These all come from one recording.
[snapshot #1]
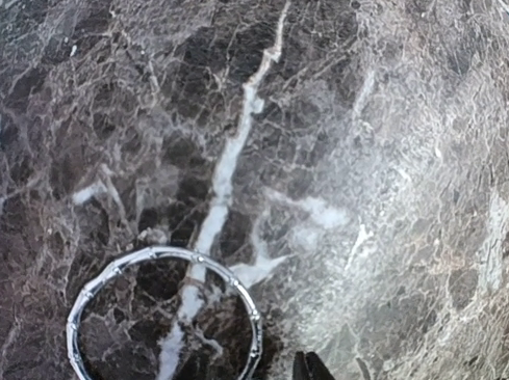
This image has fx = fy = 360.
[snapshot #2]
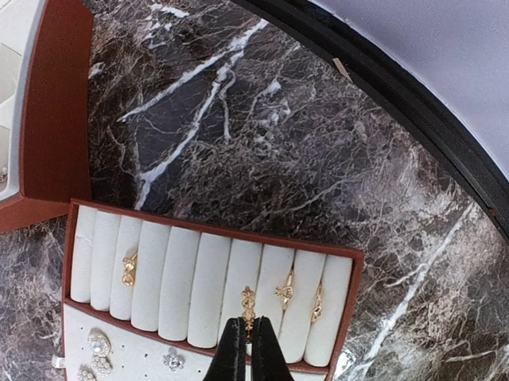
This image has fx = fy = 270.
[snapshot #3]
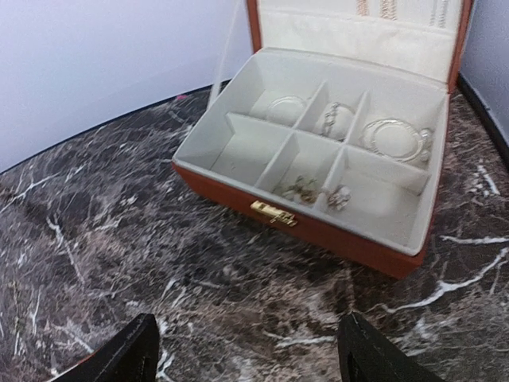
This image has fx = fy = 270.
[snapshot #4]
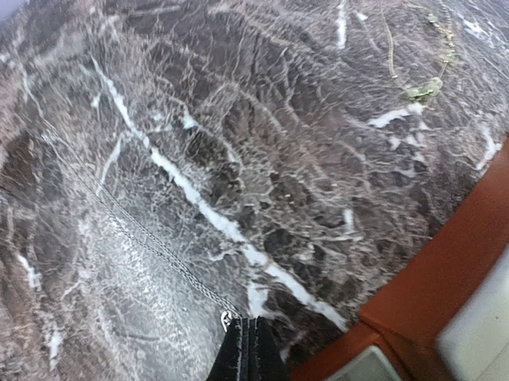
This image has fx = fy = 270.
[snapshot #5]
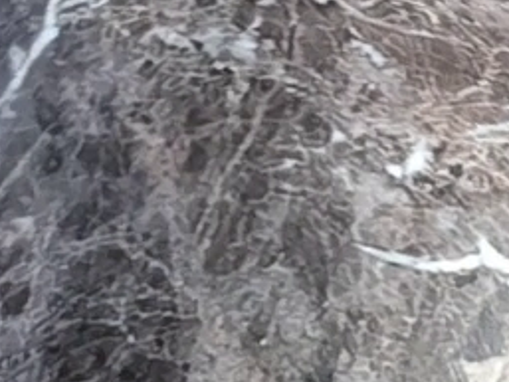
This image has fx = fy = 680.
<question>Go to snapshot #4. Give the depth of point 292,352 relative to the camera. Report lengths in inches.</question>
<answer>about 4.2 inches</answer>
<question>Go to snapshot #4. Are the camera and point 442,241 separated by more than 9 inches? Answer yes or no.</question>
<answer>no</answer>
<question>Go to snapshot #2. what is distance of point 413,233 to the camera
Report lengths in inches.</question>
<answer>about 5.1 inches</answer>
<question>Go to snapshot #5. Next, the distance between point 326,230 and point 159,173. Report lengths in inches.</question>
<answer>about 2.5 inches</answer>
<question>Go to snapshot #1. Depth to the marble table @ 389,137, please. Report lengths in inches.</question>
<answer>about 4.4 inches</answer>
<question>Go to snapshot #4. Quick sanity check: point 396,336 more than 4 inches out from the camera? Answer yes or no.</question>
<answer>no</answer>
